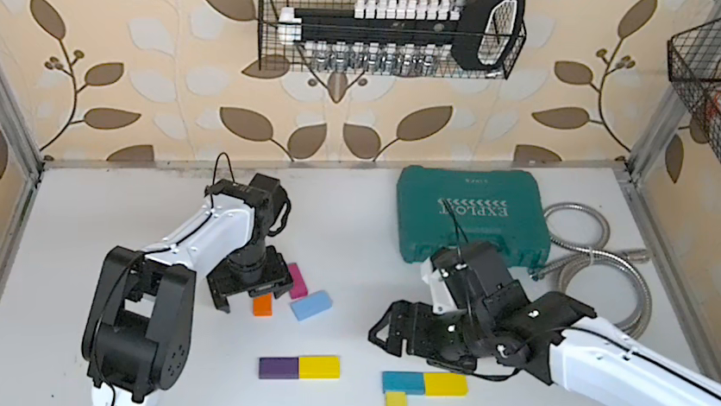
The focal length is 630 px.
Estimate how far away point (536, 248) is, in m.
1.040
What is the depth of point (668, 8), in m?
1.011
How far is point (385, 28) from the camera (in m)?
0.845
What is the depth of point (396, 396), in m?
0.924
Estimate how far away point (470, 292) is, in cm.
67.2
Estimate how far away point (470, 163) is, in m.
1.263
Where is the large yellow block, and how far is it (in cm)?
(322, 366), 95.0 cm
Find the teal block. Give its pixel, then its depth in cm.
(391, 383), 94.2 cm
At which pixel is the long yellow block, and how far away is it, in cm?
(398, 402), 91.9 cm
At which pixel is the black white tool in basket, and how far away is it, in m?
(483, 27), 0.854 m
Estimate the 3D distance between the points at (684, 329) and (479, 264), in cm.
56.9
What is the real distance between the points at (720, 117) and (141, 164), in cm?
95.5
